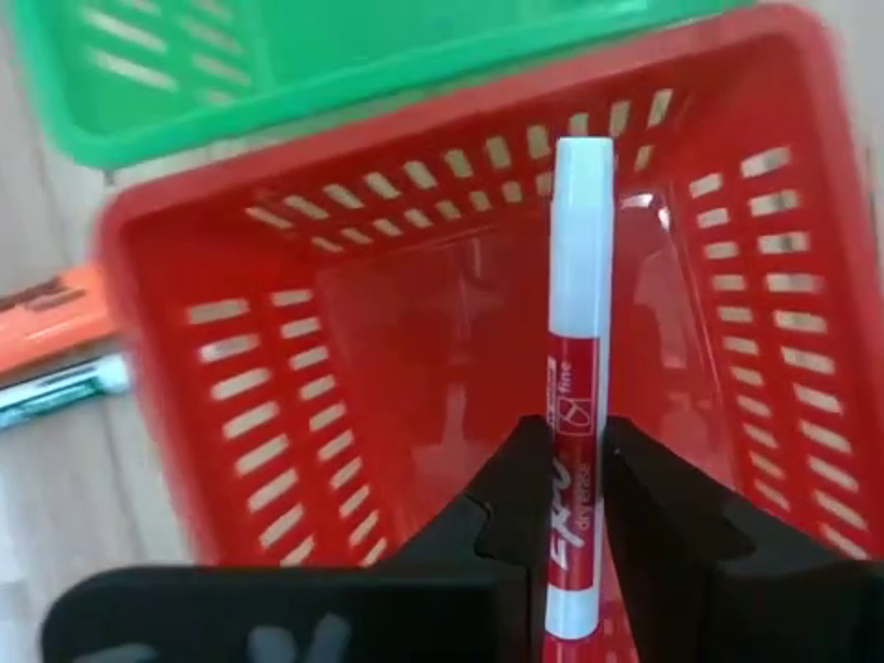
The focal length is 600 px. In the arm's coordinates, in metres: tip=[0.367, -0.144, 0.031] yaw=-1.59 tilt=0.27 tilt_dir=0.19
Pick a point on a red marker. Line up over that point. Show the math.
Red marker: at (573, 398)
Going straight down, the gripper lands at: (570, 395)
Error right in the picture: about -0.001 m
Error up in the picture: about 0.010 m
Picture right, in the arm's axes = (cos(yaw), sin(yaw)) = (cos(-1.59), sin(-1.59)) = (-0.019, -1.000)
Picture up, in the arm's axes = (-sin(yaw), cos(yaw)) = (1.000, -0.019)
Move = error right * picture right + error up * picture up = -0.001 * (-0.019, -1.000) + 0.010 * (1.000, -0.019) = (0.010, 0.001) m
New position = tip + move = (0.367, -0.144) + (0.010, 0.001) = (0.377, -0.143) m
Distance to move = sqrt(0.010^2 + 0.001^2) = 0.010 m
Lined up before moving (within 0.02 m)? 0.010 < 0.02, so yes
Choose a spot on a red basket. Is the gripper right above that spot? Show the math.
Red basket: at (792, 277)
Going straight down, the gripper lands at: (570, 395)
Error right in the picture: about 0.037 m
Error up in the picture: about 0.030 m
Picture right, in the arm's axes = (cos(yaw), sin(yaw)) = (cos(-1.59), sin(-1.59)) = (-0.019, -1.000)
Picture up, in the arm's axes = (-sin(yaw), cos(yaw)) = (1.000, -0.019)
Move = error right * picture right + error up * picture up = 0.037 * (-0.019, -1.000) + 0.030 * (1.000, -0.019) = (0.029, -0.038) m
New position = tip + move = (0.367, -0.144) + (0.029, -0.038) = (0.396, -0.182) m
Distance to move = sqrt(0.029^2 + (-0.038)^2) = 0.048 m
Lined up (within 0.02 m)? 0.048 >= 0.02, so no
